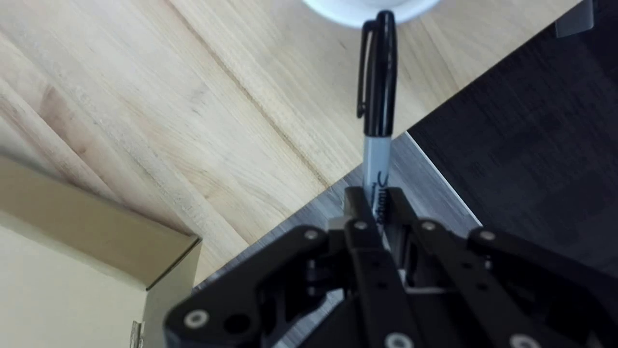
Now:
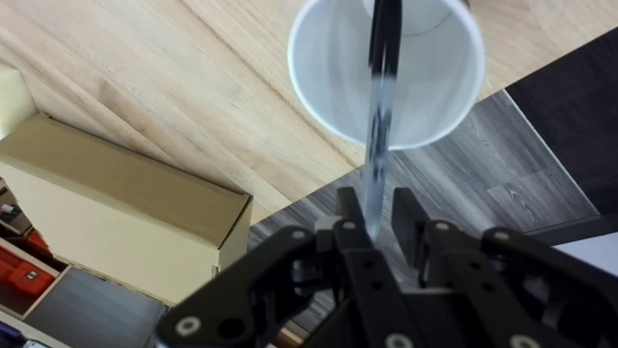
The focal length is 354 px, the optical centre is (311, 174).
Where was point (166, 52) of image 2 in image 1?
[129, 48]
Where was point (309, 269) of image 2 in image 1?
on the gripper
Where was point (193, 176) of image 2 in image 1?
[133, 211]
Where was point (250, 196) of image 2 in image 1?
[198, 238]
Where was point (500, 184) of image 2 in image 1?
hidden
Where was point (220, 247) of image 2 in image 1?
[150, 288]
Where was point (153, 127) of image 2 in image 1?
[96, 147]
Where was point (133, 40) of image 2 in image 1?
[96, 36]
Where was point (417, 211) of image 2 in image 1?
on the gripper
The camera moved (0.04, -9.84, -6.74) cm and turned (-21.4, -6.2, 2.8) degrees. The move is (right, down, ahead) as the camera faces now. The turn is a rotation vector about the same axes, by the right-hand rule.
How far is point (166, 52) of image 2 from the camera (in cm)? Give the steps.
Same point in image 1: (129, 48)
Lens distortion: small
Corrected for the turn = (129, 48) rotated by (21.4, 6.2, -2.8) degrees = (130, -109)
Parallax in y = -109 - 52 = -161 px
Pixels from centre = -109 - 174 = -283 px
Depth = (focal length * move down - pixels from centre * move ahead) / parallax = (354 * (-9.84) - (-283) * (-6.74)) / (-161) = (-3483.36 - 1907.42) / (-161) = -5390.78 / (-161) = 33.5 cm
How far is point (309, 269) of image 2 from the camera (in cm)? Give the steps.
Same point in image 1: it moves with the camera, so can't triangulate
Depth by eye ≈ 11.9 cm
